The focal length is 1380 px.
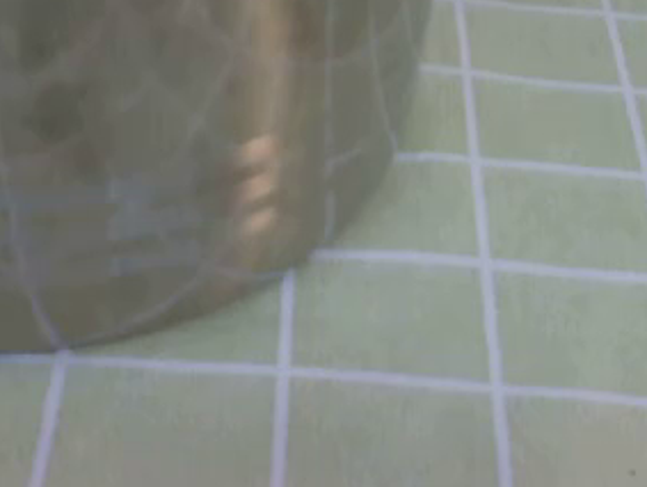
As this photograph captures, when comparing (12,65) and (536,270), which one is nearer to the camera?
(12,65)

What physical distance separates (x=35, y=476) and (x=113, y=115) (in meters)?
0.077

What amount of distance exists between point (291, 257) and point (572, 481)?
8.2 centimetres

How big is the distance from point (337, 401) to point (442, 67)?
0.123 metres

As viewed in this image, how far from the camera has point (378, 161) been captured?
34.1 cm

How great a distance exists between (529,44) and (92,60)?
0.610ft

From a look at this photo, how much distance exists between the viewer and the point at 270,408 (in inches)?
11.93

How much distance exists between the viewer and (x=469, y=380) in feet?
1.033

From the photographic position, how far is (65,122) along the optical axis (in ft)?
0.847

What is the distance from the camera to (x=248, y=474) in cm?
29.1

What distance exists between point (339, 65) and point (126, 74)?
56 mm

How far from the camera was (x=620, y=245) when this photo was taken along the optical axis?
1.150 feet

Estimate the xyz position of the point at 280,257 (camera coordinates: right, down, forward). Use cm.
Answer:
(-1.0, 0.3, 32.2)

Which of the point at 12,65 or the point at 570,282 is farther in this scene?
the point at 570,282

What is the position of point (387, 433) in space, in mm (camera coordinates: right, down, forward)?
(14, 41, 302)

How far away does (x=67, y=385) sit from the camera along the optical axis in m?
0.301

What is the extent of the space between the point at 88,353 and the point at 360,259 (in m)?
0.070

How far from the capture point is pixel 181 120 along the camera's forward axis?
0.888 ft

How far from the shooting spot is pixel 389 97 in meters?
0.328

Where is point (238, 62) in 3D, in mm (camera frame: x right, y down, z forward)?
(-16, -35, 269)
